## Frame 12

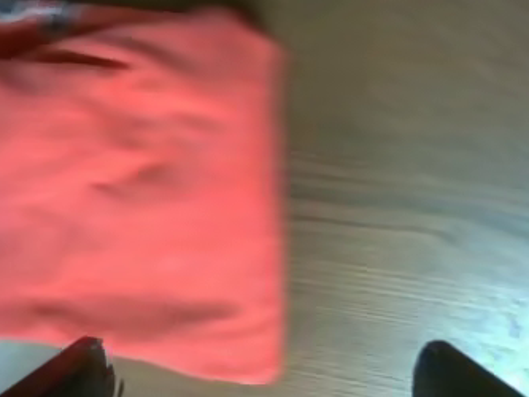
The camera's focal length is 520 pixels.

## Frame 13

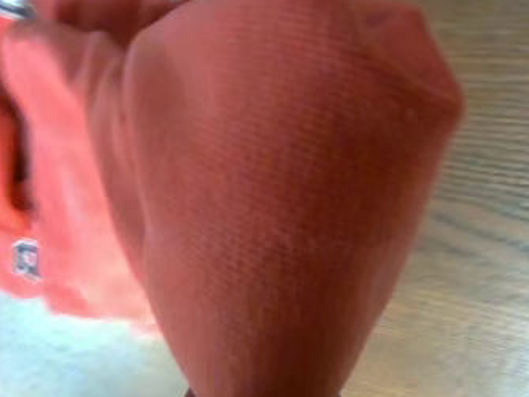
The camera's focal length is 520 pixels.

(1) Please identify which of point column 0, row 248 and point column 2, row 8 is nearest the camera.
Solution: point column 2, row 8
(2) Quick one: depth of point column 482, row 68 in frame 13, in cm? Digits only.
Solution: 17.0
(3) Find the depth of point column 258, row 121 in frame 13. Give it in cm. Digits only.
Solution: 7.4
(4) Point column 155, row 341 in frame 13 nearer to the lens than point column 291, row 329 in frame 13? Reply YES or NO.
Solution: NO
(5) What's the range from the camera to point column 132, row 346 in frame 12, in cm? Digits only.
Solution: 24.3
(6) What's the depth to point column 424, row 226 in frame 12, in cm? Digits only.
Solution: 21.2
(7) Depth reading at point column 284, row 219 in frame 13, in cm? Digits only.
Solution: 7.3
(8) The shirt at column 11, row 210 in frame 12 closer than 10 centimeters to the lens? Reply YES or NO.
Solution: NO
